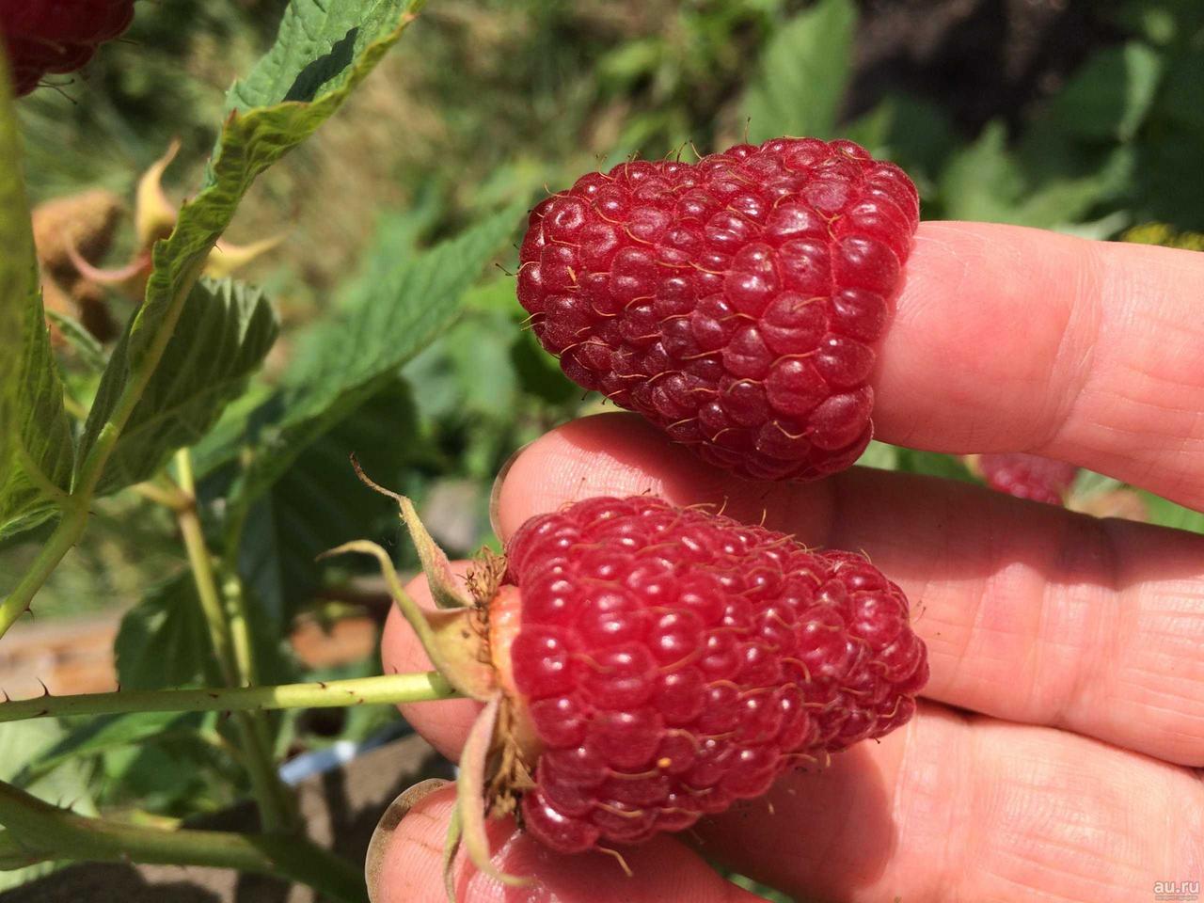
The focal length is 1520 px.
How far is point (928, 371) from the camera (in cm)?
12.8
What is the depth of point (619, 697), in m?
0.111
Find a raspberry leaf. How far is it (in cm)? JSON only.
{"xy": [356, 356], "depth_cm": 15.5}
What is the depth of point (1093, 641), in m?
0.150
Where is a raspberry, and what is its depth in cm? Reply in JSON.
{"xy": [652, 669], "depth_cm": 11.2}
